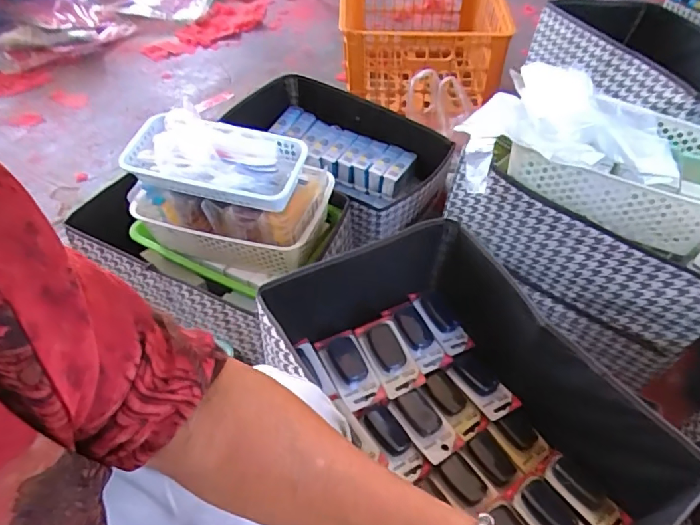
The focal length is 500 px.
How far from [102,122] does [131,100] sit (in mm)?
111

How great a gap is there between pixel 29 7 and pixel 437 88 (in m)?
1.26

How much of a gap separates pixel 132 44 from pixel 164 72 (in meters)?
0.16

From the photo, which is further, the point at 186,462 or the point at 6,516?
the point at 186,462

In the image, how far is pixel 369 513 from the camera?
286mm

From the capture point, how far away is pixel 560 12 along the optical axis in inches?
37.96

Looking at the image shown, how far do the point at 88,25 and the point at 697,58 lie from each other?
1.66 m

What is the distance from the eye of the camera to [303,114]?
1146mm

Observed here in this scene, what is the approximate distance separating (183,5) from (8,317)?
71.53 inches

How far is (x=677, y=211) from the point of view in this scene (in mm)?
589

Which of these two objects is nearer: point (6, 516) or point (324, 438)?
point (6, 516)

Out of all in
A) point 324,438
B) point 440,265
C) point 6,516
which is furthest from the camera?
point 440,265

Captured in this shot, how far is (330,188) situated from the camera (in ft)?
2.87

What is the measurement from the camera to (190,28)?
165.4cm

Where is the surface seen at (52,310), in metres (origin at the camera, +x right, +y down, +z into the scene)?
(-0.124, 0.020, 0.222)

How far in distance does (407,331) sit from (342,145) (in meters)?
0.55

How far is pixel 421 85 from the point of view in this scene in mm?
1251

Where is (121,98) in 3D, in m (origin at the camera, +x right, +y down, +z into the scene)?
(-0.624, -0.452, 1.442)

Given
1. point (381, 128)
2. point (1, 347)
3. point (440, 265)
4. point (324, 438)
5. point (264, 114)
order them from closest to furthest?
point (1, 347), point (324, 438), point (440, 265), point (381, 128), point (264, 114)

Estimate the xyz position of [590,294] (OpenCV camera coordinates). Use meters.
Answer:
(0.352, 0.046, 0.705)

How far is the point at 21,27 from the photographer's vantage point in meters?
1.52

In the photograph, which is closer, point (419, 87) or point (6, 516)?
point (6, 516)

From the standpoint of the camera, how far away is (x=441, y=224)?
664 millimetres
